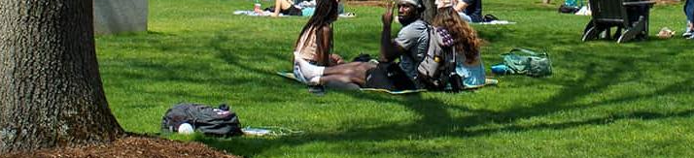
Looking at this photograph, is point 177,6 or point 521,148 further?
point 177,6

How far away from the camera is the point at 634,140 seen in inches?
387

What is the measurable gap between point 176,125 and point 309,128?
35.2 inches

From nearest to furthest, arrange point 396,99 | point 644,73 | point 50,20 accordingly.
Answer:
point 50,20, point 396,99, point 644,73

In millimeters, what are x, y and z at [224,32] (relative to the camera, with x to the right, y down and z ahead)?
(-1422, -543, 18839)

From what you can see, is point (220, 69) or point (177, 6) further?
point (177, 6)

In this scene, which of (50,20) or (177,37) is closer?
(50,20)

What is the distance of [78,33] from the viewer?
810cm

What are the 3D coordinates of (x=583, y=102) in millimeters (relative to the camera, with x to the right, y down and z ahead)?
(1809, 179, 12174)

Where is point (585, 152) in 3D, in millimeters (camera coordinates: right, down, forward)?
(1385, 431, 9241)

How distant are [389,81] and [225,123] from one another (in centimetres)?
298

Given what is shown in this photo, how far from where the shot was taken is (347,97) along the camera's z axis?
12.1m

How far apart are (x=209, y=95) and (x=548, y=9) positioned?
17030 millimetres

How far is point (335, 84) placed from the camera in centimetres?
1272

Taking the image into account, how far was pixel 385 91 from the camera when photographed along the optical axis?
1246 cm

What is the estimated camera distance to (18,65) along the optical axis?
7.88 meters

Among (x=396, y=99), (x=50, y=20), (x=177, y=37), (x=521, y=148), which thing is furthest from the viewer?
(x=177, y=37)

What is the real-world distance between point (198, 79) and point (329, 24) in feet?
3.82

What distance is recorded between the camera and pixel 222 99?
1201 cm

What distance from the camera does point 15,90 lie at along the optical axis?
7895mm

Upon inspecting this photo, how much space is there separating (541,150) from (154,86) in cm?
431

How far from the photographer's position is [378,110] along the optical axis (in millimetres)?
11366

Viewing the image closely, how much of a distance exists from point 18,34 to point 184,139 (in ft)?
6.20
